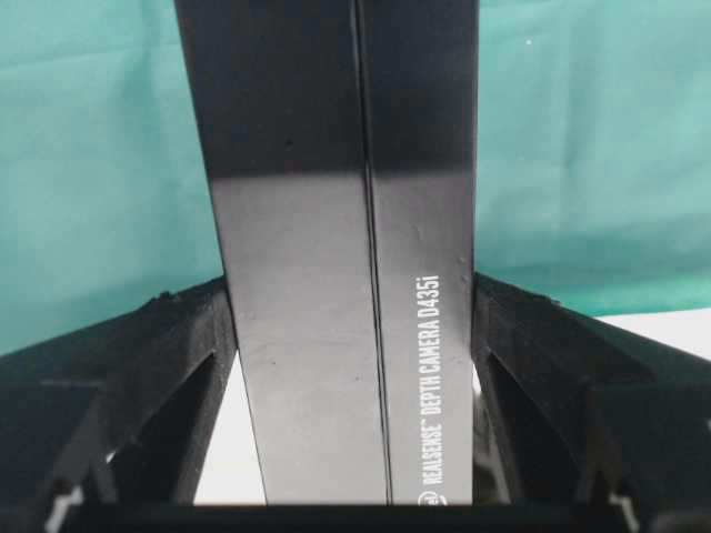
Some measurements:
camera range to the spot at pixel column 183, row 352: 127 mm
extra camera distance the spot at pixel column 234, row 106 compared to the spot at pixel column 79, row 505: 38 mm
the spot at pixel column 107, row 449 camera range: 99 mm
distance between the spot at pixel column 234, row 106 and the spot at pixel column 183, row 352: 46 mm
